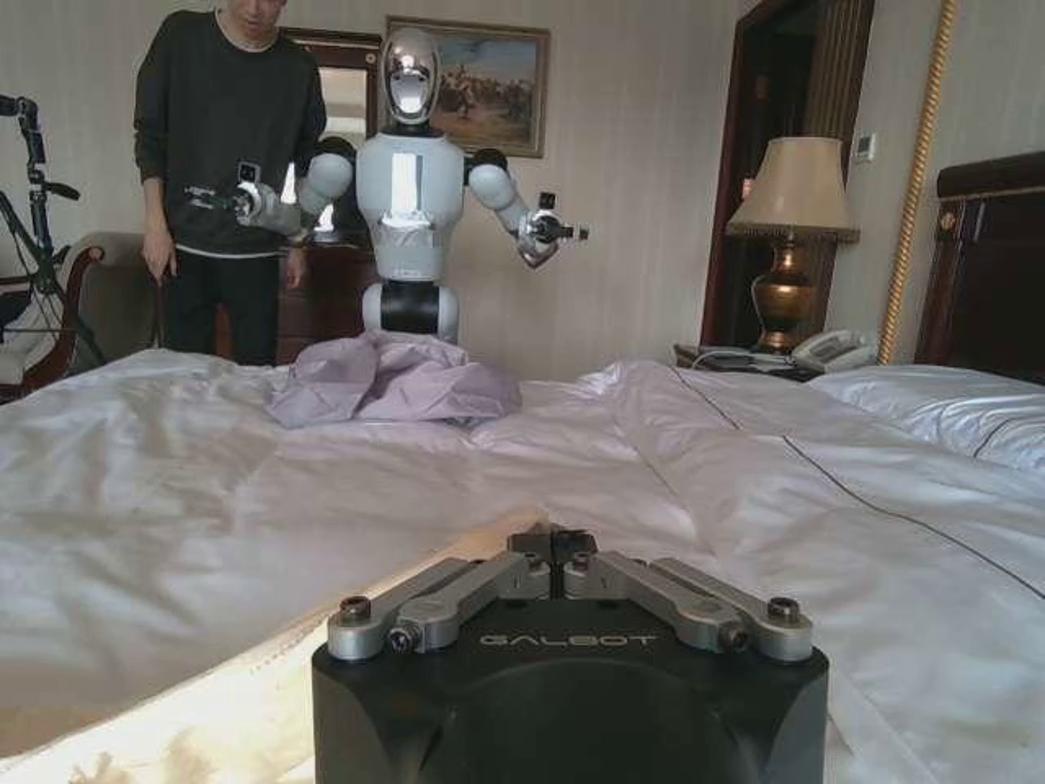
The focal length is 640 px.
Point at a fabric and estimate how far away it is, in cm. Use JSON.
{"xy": [219, 106], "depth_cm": 179.8}
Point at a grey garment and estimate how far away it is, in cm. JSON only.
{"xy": [389, 376], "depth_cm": 116.2}
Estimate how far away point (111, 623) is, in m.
0.494
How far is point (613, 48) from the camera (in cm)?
325.0
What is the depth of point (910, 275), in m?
1.946
